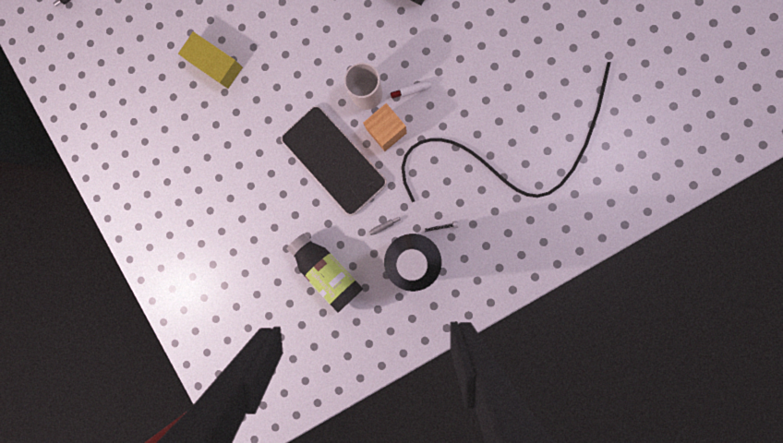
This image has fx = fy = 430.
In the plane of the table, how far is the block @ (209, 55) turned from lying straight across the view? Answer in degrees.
35

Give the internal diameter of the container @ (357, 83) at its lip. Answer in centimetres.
4.0

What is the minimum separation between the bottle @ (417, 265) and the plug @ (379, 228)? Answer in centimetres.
1.9

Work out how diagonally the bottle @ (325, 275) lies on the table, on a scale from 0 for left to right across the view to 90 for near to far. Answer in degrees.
47

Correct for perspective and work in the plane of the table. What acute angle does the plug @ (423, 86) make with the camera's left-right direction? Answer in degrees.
15

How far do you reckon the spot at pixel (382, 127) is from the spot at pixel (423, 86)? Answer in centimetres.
8.3

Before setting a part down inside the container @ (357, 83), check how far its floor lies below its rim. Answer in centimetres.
4.6

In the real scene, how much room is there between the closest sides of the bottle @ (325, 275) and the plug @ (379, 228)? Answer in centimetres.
5.4

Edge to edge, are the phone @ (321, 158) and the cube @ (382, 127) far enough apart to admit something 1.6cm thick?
Yes

